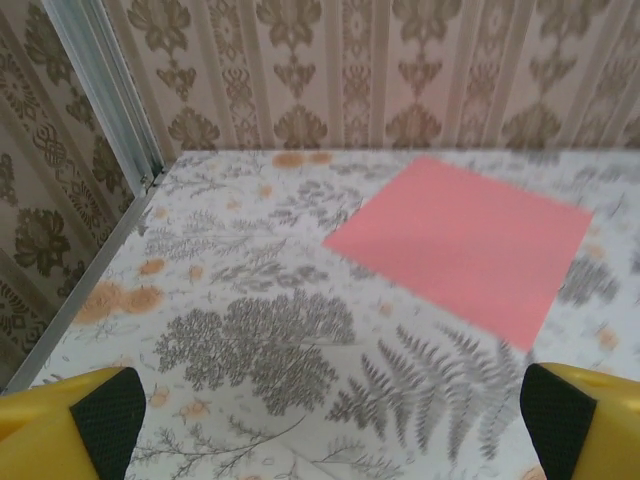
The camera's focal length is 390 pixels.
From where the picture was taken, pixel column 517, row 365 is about 27.8 centimetres away.
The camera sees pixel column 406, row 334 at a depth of 30.2 centimetres.
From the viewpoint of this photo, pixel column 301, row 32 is 41.9 centimetres away.
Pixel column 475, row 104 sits 45.6 centimetres from the camera.
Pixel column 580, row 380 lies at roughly 7.8 centimetres from the camera.
